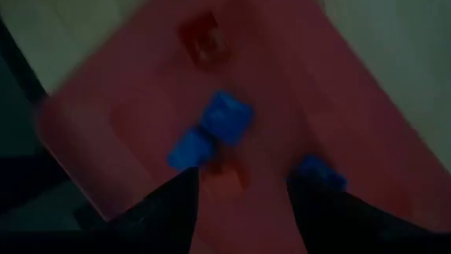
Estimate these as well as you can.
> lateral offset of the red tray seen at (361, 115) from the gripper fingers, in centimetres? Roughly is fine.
right: 10
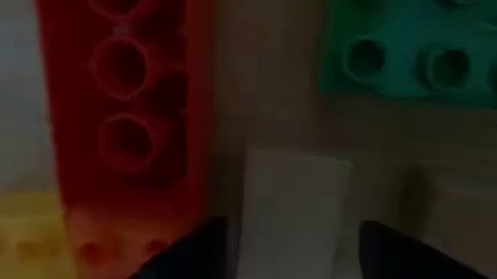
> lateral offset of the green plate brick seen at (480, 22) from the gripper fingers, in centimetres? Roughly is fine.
right: 3
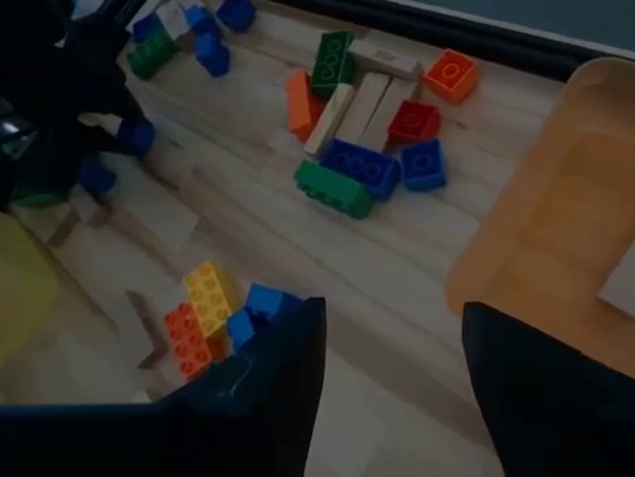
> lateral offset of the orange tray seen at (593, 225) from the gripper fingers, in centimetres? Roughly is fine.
right: 15
